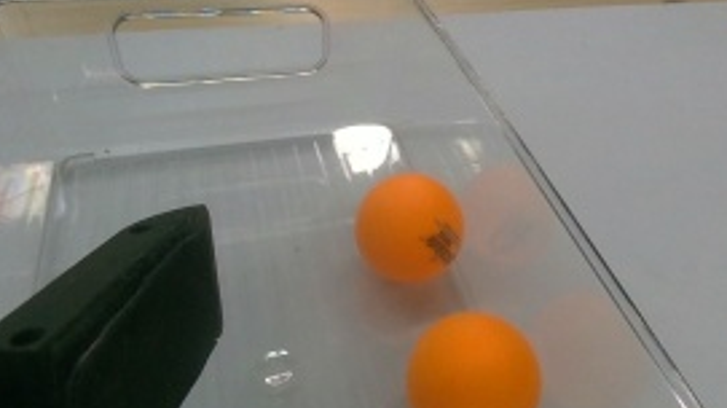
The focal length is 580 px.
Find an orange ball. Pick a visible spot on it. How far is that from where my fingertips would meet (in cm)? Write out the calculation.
Where the fingertips would meet: at (479, 229), depth ≈ 11.4 cm
Orange ball: at (473, 366), depth ≈ 16.4 cm
Ahead = object depth - fingertip depth = 16.4 - 11.4 = 5.0 cm
Right of the fingertips ≈ 0.3 cm
Down from the fingertips ≈ 4.2 cm
Total distance = √(ahead² + right² + down²) = √(5.0² + 0.3² + 4.2²) = 6.5 cm
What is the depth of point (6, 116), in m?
0.241
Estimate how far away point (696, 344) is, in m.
0.228
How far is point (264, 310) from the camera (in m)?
0.215
